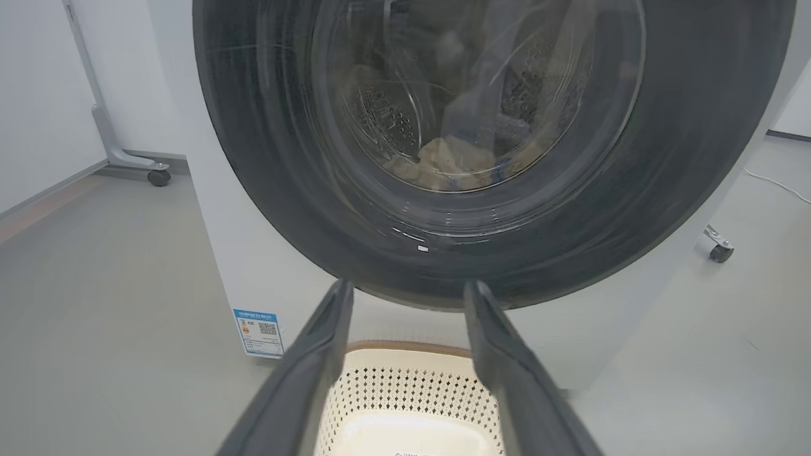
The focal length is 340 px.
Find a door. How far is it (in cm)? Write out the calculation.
Position in the image: (698, 135)
Endpoints: (223, 152), (741, 152)
Span in the image = 741 - 223 = 518 px
Real span ≈ 46.5 cm
Distance = focal length × real span / span in the image = 340 × 46.5 / 518 = 30.5 cm
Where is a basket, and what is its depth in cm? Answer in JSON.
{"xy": [409, 356], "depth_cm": 49.7}
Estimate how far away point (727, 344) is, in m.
0.736
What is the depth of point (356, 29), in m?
0.316
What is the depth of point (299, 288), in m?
0.481
